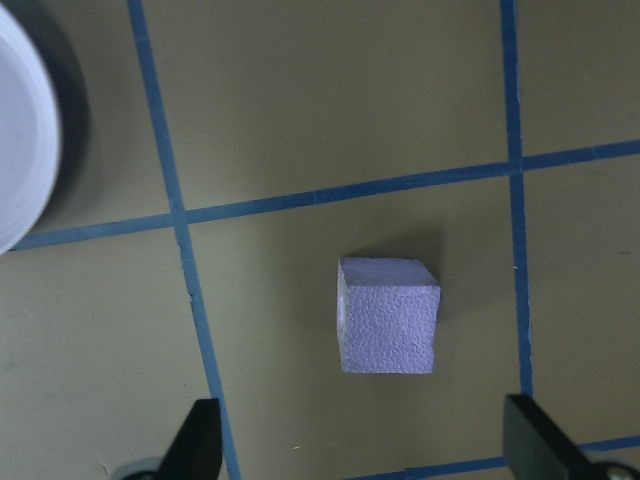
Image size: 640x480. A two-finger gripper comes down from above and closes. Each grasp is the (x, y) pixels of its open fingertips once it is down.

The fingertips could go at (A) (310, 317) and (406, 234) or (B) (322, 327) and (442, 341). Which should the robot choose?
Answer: B

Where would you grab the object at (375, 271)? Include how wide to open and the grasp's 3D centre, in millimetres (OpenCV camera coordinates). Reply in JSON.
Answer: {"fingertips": [[326, 311], [441, 312]], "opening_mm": 77, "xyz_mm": [39, 50, 310]}

